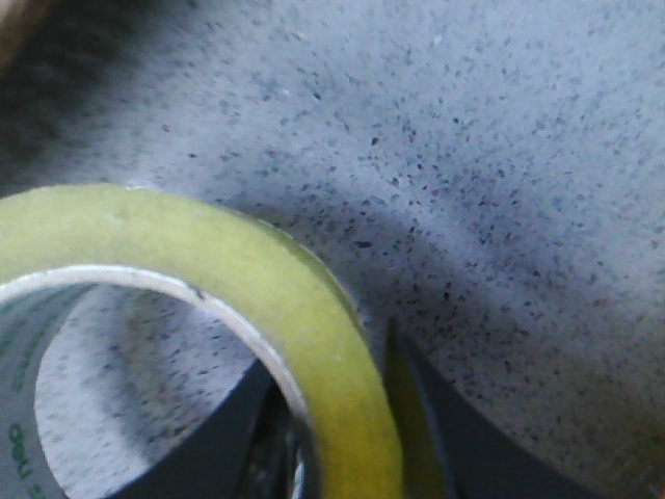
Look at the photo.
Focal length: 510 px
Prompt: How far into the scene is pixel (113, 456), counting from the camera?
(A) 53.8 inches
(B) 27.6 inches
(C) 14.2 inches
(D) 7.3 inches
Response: (D)

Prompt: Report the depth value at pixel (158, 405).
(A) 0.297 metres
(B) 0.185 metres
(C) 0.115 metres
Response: (B)

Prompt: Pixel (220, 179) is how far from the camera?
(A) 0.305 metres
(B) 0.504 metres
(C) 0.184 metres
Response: (C)

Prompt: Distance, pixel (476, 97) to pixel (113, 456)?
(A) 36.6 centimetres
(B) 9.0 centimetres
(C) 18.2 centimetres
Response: (C)

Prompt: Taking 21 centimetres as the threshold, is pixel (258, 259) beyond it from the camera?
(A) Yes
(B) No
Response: (B)

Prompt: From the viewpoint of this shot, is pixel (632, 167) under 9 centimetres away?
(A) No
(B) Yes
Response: (A)

